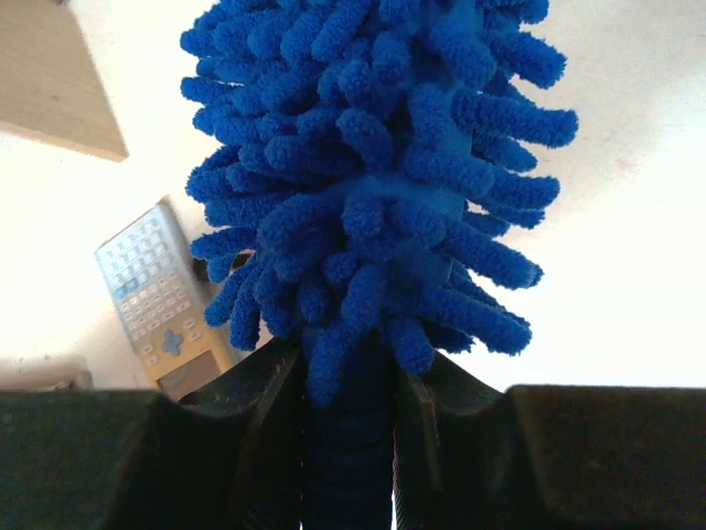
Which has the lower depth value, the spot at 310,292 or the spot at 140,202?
the spot at 310,292
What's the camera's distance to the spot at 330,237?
9.8 cm
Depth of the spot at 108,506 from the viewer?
2.9 cm
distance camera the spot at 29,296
40.5 cm
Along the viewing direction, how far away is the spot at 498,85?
10.2 cm
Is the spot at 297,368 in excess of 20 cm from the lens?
no
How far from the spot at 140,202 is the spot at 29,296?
15.8 cm
